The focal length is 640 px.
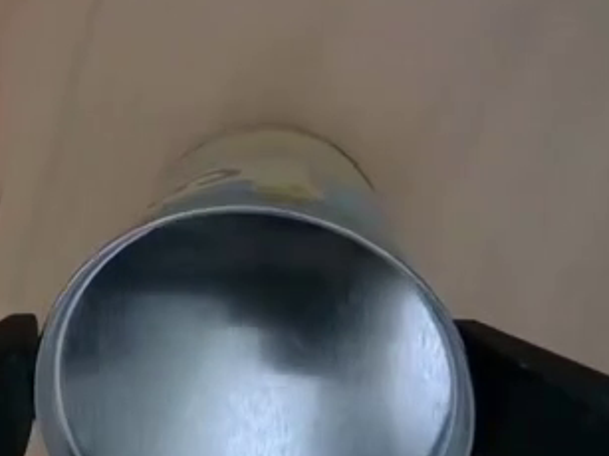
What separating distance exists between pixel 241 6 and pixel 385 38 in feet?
0.142

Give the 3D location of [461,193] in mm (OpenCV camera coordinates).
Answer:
(47, -10, 207)

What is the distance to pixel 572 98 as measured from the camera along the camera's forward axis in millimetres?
203

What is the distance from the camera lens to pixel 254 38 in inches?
7.53

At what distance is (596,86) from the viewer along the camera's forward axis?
0.203m

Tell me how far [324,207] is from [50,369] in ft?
0.163

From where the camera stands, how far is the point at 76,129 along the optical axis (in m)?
0.191

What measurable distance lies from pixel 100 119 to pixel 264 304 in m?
0.116

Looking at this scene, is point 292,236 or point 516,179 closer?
point 292,236

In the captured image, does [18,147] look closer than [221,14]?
No

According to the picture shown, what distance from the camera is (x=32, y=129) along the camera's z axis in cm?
23.0

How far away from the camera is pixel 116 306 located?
0.319 feet

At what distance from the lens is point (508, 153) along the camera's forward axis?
206mm

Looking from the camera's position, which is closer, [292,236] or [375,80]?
[292,236]

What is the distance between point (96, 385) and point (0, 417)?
0.061ft

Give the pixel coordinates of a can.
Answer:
[250, 389]

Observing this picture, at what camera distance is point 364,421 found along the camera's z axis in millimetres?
103

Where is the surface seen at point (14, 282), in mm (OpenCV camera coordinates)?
(-115, 22, 241)
